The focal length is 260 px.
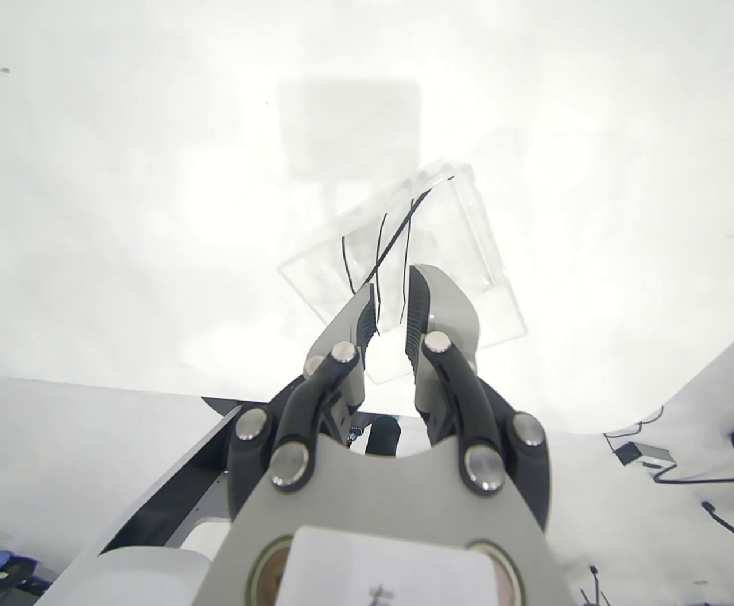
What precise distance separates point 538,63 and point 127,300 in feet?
0.934

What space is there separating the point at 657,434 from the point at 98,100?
2.176 meters

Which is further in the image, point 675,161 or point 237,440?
point 675,161

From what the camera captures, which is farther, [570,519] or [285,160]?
[570,519]

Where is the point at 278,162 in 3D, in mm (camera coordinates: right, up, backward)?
(-58, 64, -135)

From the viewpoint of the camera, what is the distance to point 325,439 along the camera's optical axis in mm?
64

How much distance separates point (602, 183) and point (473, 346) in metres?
0.120

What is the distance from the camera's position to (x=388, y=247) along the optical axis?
15.8 centimetres

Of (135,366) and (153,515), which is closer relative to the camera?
(135,366)

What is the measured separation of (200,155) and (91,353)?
0.208 m

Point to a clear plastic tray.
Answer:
(480, 251)

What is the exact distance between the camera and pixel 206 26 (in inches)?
4.22

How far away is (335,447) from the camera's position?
62mm

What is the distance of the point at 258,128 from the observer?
12.7 centimetres

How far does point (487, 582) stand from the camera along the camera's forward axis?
4.2cm

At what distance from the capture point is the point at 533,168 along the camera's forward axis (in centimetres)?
13.4

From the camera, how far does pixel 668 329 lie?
7.33 inches

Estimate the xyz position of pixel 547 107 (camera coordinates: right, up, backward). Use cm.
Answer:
(7.4, 8.3, -12.0)
